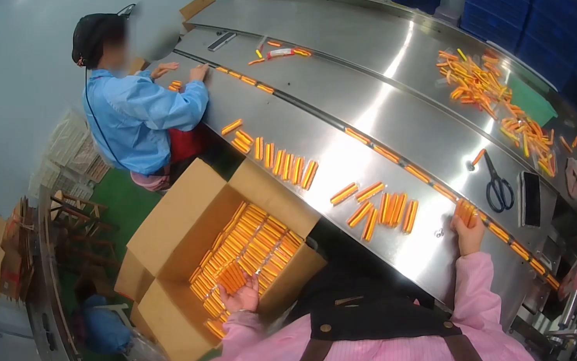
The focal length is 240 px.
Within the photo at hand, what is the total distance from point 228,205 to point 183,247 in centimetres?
22.6

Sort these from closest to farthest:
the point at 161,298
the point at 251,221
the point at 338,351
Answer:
the point at 338,351 < the point at 161,298 < the point at 251,221

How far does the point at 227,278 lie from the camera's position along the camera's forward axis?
0.56 meters

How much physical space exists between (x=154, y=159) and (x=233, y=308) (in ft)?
2.03

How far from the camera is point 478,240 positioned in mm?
411

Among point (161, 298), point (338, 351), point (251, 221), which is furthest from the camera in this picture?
point (251, 221)

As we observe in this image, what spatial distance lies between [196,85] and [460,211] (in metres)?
0.99

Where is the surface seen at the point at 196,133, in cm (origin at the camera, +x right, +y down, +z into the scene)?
(-42.1, -21.2, 102.5)

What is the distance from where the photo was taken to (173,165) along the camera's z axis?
98.9cm

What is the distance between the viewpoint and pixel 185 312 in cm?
62.3

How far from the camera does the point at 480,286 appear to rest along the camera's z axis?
33.8 cm

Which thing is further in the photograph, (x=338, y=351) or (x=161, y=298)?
(x=161, y=298)

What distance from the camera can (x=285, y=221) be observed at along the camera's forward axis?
667 millimetres

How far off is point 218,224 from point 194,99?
45.8cm

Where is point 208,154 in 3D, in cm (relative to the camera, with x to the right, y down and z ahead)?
(-37.5, -12.1, 107.6)

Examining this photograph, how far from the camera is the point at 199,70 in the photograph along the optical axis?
0.94 metres

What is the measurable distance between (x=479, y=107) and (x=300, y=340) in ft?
2.61

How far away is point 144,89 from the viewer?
0.66 meters

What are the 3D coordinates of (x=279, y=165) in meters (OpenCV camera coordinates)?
(-0.024, -0.042, 0.674)

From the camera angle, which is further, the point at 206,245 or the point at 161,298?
the point at 206,245

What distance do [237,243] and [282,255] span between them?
184 millimetres

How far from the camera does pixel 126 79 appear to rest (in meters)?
0.61
